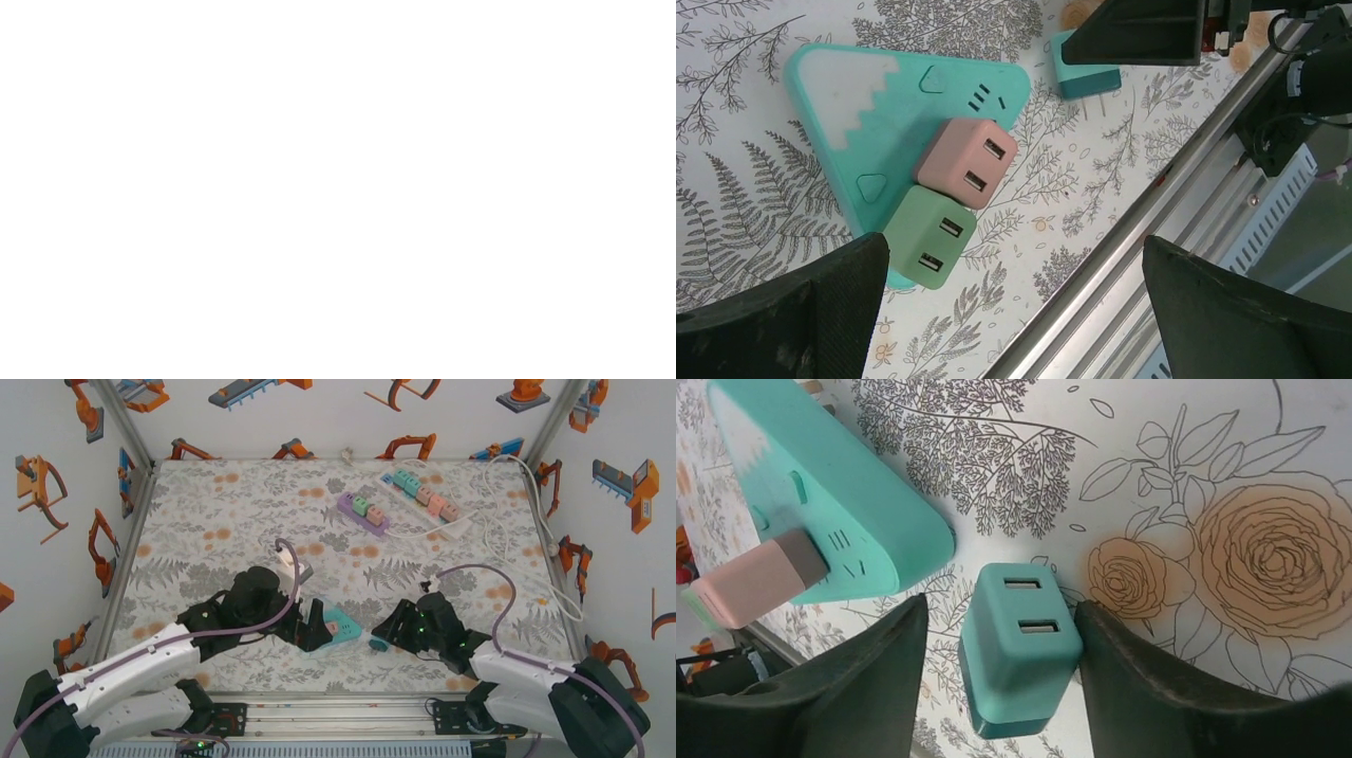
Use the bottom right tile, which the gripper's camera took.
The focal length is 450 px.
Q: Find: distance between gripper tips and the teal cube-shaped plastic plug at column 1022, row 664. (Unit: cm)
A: 2.7cm
